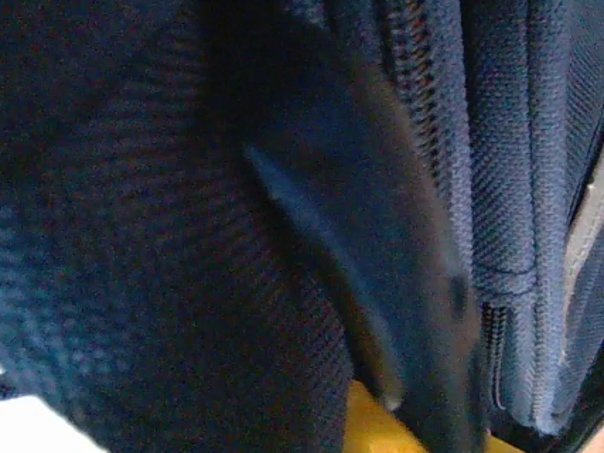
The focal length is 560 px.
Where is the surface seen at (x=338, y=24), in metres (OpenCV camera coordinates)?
(0.005, -0.026, 0.071)

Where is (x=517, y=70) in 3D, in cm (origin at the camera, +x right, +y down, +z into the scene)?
(3.4, -2.5, 8.8)

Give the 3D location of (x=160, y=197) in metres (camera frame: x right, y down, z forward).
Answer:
(-0.014, -0.003, 0.056)

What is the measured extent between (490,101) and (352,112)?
0.035 m

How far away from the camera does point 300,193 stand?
6.6 centimetres

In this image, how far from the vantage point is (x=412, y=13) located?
0.236 feet

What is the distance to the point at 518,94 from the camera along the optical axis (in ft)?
0.293

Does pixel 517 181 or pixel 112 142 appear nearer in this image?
pixel 112 142

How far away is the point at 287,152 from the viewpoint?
65 millimetres

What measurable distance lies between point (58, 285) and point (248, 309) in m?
0.023

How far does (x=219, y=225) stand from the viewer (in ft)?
0.207

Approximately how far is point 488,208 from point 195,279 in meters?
0.059

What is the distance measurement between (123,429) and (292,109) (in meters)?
0.038

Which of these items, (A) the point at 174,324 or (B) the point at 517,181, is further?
(B) the point at 517,181

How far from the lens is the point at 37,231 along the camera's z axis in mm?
47

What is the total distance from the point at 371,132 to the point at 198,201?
22mm

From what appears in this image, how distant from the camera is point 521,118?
9.1cm

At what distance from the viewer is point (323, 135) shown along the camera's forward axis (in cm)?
6.5

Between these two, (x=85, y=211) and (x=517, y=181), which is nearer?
(x=85, y=211)

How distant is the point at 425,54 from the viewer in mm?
75

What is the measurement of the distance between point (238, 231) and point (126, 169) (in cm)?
1.7
